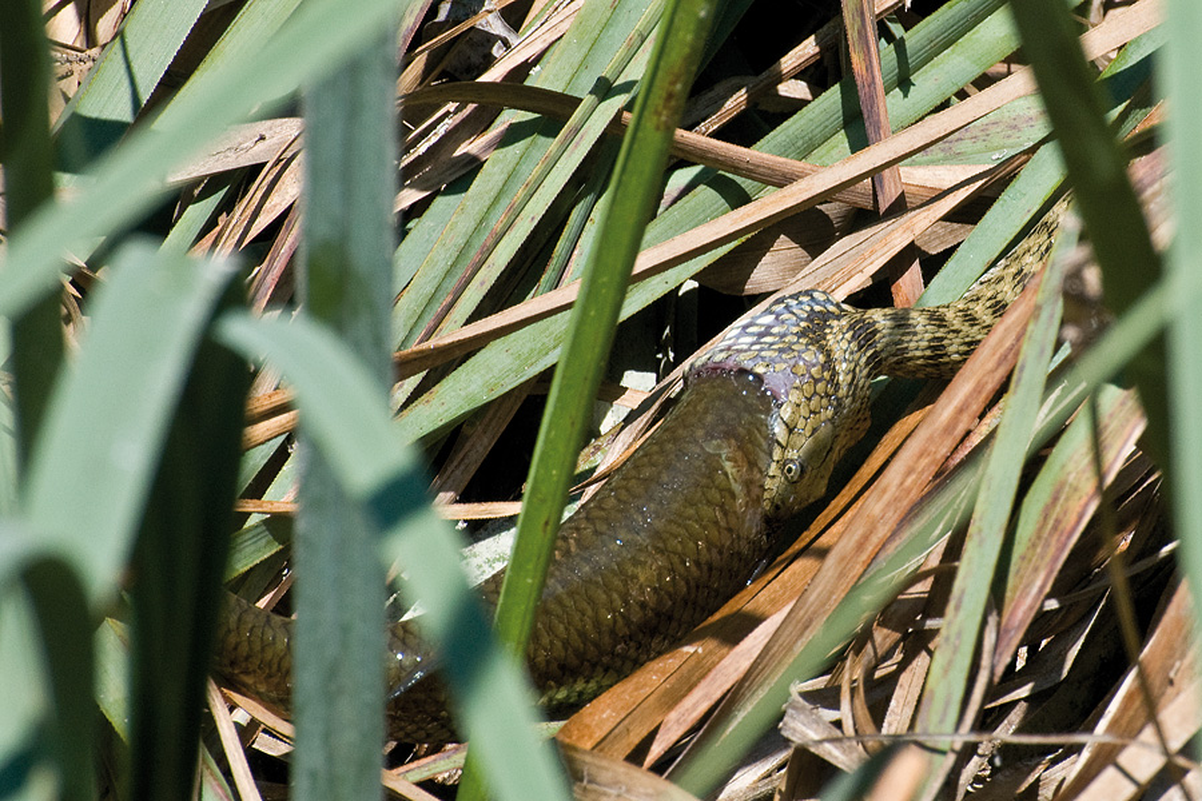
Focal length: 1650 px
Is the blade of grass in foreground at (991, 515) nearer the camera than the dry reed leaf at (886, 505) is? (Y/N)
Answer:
Y
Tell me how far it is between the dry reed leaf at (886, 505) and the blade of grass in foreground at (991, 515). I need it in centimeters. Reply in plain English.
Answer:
From the dry reed leaf at (886, 505) to the blade of grass in foreground at (991, 515) it is 9.1 cm.
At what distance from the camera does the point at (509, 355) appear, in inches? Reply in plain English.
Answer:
The point at (509, 355) is at a depth of 19.6 in.
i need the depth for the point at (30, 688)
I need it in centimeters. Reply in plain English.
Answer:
The point at (30, 688) sits 24.9 cm from the camera.
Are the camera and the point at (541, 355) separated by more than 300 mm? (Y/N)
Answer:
Y
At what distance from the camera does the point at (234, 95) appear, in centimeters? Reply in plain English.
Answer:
The point at (234, 95) appears at a camera distance of 23.4 cm.
